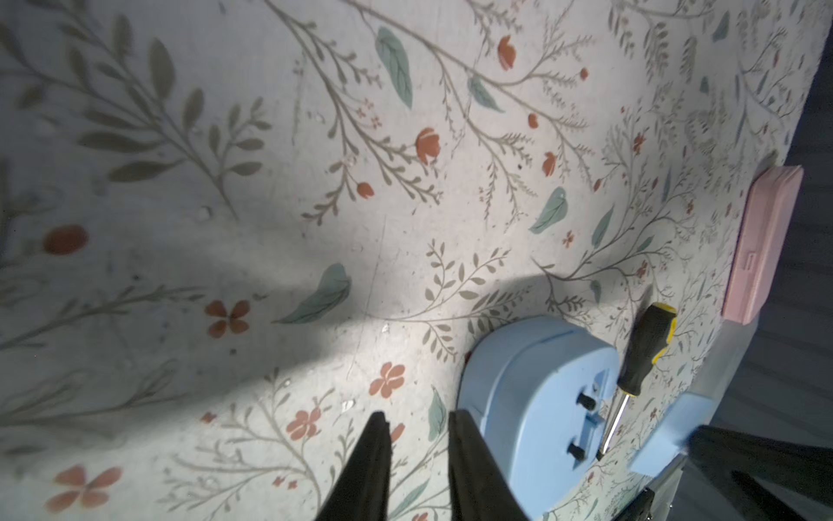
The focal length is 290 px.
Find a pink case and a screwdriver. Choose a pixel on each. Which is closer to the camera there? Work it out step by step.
Pink case: at (762, 265), depth: about 38.0 cm
Screwdriver: at (652, 335), depth: about 25.1 cm
Compare the depths: 25.1 < 38.0
Closer to the camera: screwdriver
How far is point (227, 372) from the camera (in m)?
0.09
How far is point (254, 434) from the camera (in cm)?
10.1
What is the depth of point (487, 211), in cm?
13.6
